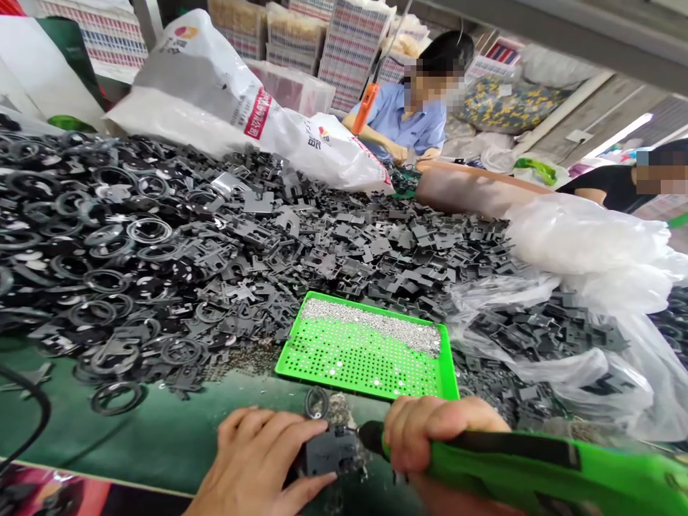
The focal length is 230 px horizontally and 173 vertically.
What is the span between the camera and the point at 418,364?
0.361 meters

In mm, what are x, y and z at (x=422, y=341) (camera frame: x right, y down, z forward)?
(127, 178, 382)

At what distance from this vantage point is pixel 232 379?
28.1 centimetres

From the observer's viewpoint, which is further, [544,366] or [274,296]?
[544,366]

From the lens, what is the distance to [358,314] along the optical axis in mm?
381

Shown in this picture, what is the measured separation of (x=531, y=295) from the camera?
39.7 centimetres

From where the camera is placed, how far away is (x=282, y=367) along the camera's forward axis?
0.977ft

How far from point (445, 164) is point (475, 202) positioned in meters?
0.141

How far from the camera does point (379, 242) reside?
0.393 metres

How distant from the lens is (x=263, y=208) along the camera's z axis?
0.314 meters

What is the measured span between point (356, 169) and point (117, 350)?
643 millimetres

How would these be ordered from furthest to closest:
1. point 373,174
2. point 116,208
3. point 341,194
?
point 373,174, point 341,194, point 116,208

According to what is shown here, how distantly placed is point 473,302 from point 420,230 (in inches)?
7.12

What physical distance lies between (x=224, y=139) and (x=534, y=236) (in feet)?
2.054

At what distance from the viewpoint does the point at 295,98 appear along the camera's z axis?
5.208 ft

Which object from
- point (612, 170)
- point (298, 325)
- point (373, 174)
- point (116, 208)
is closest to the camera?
point (116, 208)

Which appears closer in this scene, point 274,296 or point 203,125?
point 274,296

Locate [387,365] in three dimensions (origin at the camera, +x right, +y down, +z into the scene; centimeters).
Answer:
(6.3, 20.8, 34.2)

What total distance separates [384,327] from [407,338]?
1.67 inches

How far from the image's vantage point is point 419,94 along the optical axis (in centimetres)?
81.0

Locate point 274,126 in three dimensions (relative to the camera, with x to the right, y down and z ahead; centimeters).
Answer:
(-14.4, -36.2, 45.1)

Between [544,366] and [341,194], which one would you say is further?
[341,194]

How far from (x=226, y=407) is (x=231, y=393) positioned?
1.6 cm
